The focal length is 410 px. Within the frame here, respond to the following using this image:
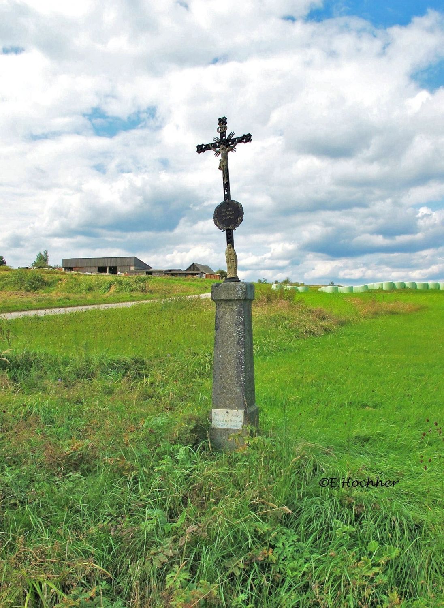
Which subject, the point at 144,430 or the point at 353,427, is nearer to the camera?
the point at 144,430

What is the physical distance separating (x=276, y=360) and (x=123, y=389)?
4.24 meters

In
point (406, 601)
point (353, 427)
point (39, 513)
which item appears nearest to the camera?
point (406, 601)

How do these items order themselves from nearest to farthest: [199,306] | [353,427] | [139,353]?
[353,427] < [139,353] < [199,306]

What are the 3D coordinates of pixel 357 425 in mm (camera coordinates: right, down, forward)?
(1658, 1485, 5027)

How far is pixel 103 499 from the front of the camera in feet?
10.3

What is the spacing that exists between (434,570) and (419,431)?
2.50 meters

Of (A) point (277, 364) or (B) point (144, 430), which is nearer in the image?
(B) point (144, 430)

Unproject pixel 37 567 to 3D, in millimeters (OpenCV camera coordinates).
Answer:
(-1133, 1621, 2535)

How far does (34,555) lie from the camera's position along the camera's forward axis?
257cm

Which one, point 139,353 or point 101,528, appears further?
point 139,353

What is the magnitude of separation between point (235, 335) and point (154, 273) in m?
57.7

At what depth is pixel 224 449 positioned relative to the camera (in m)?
4.11

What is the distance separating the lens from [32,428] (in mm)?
4488

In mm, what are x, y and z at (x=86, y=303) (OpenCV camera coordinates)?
(-6823, -10, 20812)

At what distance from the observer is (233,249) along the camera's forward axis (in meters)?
4.60

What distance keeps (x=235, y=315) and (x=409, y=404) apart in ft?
11.1

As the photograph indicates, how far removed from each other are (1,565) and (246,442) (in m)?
1.93

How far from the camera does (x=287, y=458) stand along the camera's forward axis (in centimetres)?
333

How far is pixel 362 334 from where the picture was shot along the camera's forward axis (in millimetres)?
13062

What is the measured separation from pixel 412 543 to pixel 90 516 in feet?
7.28

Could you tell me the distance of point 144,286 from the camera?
2766 centimetres

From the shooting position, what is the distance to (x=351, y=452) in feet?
13.6
